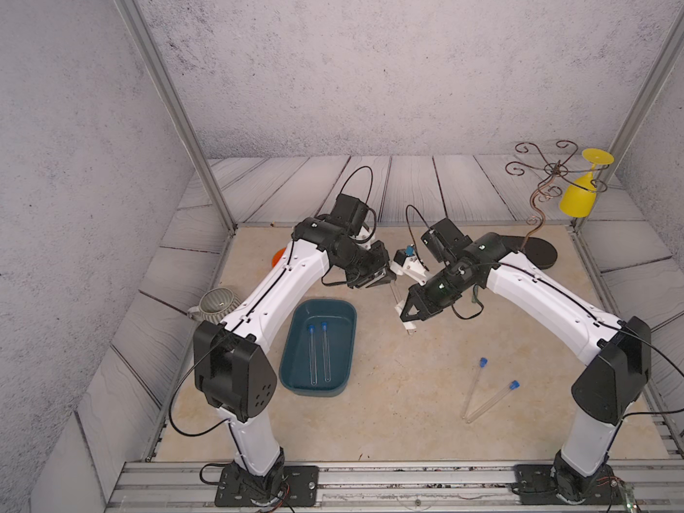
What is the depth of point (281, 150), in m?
1.067
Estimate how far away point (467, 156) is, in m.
1.085
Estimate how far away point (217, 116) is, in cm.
98.6
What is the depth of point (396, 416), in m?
0.839
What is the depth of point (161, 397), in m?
0.903
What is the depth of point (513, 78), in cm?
91.4
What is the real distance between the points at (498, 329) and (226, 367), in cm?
70.3
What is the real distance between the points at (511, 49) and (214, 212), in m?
0.973
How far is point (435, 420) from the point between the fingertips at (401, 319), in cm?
26.1
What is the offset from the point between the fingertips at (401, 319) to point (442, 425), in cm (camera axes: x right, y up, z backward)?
9.6, -24.8, -5.9
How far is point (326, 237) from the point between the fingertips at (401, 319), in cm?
27.6
